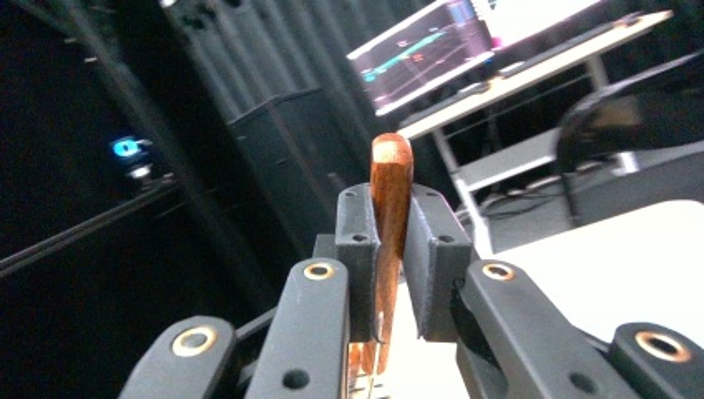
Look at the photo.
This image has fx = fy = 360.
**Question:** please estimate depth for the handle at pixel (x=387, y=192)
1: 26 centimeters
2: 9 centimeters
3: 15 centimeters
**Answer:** 2

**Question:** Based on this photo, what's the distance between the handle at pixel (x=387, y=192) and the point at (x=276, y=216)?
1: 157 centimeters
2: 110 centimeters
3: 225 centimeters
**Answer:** 1

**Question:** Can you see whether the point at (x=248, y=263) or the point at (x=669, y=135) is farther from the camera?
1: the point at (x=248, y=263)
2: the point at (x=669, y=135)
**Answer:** 1

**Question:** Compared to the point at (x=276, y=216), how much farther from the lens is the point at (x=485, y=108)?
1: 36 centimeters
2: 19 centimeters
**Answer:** 1

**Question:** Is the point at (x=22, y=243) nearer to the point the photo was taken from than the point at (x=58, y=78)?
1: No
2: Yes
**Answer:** 2

